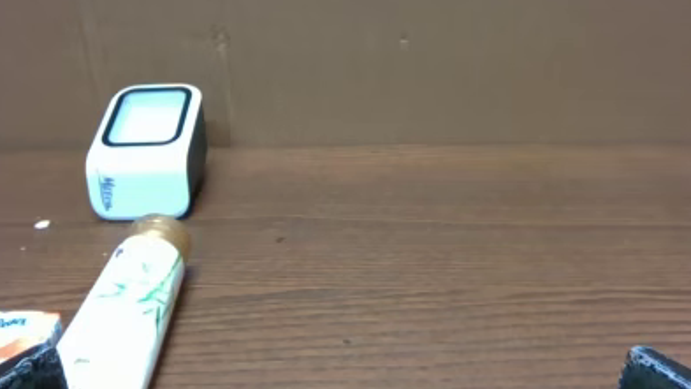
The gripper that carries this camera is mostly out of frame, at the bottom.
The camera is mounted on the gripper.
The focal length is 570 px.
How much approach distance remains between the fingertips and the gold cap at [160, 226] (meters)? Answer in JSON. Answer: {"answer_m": 0.294}
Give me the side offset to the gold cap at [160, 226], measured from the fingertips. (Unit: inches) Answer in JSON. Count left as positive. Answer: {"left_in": 5.3}
